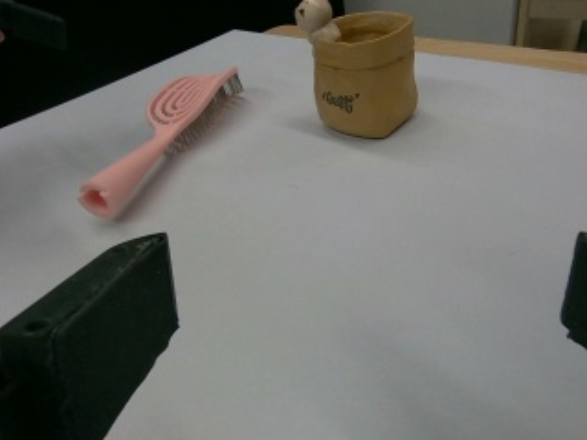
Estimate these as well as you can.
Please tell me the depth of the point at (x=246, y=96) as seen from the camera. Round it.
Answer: Approximately 45 centimetres.
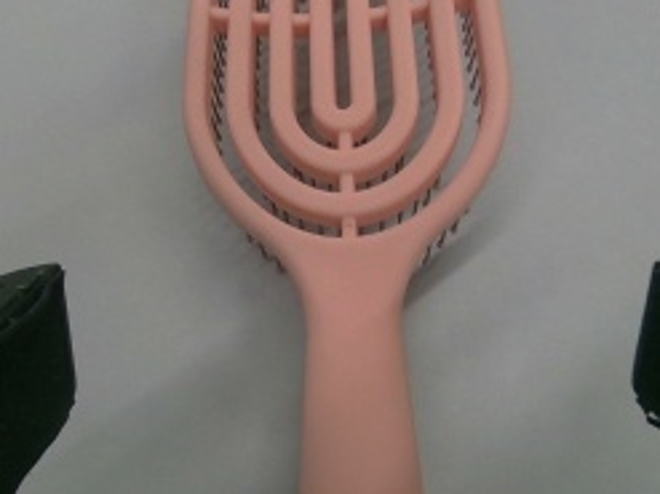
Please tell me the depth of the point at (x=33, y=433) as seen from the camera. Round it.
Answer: Approximately 8 centimetres.
